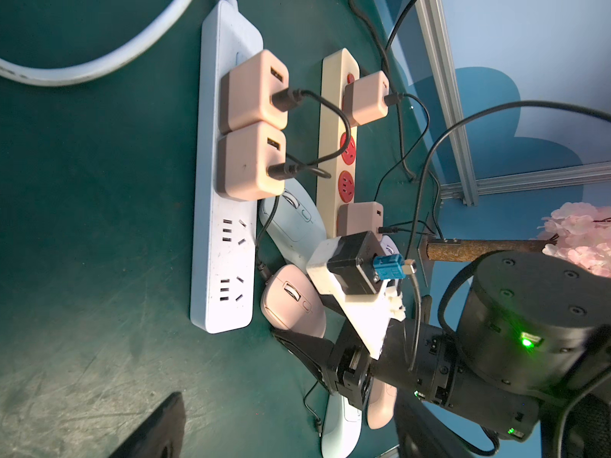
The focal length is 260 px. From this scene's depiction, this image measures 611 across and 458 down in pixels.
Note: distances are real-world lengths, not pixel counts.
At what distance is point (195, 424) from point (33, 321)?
0.135 meters

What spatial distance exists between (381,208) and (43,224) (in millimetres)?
279

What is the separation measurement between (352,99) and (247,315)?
0.825ft

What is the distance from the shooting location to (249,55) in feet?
0.696

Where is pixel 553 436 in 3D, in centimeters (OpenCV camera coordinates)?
(13.3, 10.3, 13.7)

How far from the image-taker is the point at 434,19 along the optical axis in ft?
1.441

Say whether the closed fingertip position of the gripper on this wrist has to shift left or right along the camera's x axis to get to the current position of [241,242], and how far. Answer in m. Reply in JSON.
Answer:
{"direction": "left", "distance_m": 0.045}

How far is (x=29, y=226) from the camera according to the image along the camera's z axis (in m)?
0.124

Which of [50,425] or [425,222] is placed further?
[425,222]

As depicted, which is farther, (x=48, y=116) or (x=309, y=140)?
(x=309, y=140)

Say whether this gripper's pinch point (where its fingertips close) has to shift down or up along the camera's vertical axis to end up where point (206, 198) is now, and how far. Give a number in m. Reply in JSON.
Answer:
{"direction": "up", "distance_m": 0.078}

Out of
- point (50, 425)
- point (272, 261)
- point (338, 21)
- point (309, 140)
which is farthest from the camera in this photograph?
point (338, 21)

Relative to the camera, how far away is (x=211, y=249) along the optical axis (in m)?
0.179

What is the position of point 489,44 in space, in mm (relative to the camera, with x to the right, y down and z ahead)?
(328, -308, 509)

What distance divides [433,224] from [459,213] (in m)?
0.135

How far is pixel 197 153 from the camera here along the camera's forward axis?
0.199 metres

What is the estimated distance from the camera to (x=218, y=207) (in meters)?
0.184

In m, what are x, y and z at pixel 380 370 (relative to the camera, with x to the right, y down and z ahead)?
(0.061, 0.110, 0.208)

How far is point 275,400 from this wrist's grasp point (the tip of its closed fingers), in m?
0.205

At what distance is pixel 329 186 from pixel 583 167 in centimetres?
78.9

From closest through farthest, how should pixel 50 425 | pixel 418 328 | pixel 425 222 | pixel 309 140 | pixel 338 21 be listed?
pixel 50 425, pixel 418 328, pixel 309 140, pixel 338 21, pixel 425 222

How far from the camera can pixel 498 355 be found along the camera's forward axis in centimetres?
15.8

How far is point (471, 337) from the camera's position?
0.177 m

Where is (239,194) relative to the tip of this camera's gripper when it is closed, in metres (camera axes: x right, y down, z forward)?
(-0.039, -0.078, 0.083)

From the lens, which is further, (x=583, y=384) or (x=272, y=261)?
(x=272, y=261)

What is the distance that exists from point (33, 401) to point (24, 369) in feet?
0.057

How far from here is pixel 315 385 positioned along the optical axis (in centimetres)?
31.2
